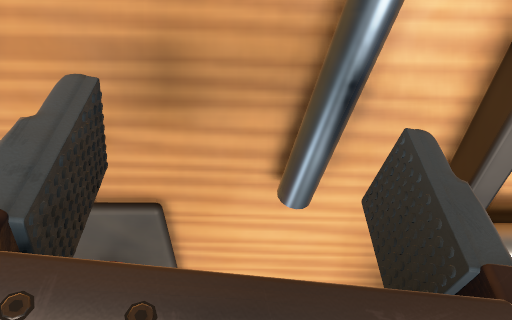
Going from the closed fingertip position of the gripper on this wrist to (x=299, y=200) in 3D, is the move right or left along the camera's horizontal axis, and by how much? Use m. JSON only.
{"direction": "right", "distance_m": 0.023}

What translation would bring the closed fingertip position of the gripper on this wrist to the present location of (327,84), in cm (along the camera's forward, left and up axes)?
(1.2, -2.9, 2.4)

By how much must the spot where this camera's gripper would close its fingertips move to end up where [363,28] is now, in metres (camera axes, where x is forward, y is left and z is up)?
(-0.005, -0.037, 0.039)

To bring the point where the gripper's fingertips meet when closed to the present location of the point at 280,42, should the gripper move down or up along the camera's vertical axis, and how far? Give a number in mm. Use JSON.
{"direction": "up", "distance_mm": 41}

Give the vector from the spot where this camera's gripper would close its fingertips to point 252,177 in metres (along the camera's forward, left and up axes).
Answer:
(0.069, 0.000, -0.013)

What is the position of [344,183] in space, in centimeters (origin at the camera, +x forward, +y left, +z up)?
(20.4, -4.7, -1.2)

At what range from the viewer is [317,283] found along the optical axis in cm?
6.9

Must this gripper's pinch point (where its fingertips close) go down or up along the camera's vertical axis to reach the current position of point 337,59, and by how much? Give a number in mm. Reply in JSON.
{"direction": "up", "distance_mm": 31}

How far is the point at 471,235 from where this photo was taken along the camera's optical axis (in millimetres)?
94

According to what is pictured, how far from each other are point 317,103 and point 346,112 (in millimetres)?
12

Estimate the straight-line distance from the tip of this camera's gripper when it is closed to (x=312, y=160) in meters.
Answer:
0.045

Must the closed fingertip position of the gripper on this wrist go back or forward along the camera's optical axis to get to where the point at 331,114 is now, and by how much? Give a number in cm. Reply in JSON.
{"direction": "forward", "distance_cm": 1.9}

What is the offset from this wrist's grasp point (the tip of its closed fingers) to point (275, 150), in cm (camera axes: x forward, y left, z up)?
(5.6, -1.2, 0.0)

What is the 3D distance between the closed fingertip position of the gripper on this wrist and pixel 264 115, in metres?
0.044

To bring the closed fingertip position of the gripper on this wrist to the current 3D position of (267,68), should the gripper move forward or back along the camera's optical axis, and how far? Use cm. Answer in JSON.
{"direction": "forward", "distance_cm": 2.5}

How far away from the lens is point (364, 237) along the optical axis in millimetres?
239

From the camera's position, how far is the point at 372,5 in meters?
0.121

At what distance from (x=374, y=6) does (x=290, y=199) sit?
96 mm

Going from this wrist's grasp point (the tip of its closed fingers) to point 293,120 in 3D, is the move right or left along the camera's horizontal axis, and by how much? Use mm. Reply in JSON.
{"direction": "right", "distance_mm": 19}
